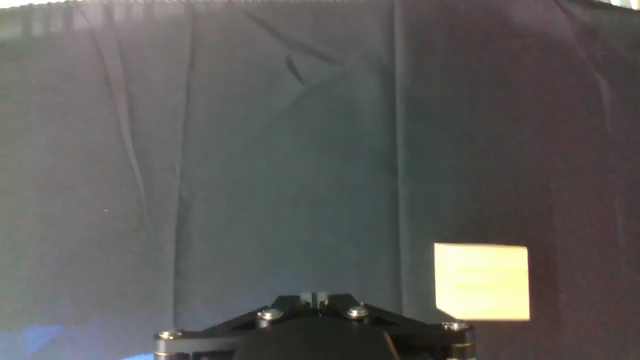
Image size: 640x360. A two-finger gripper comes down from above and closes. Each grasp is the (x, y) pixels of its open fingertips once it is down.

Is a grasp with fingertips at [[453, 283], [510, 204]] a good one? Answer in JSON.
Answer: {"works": false, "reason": "finger_hits_object"}

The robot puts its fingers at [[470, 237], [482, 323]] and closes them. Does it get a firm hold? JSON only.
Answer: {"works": true}

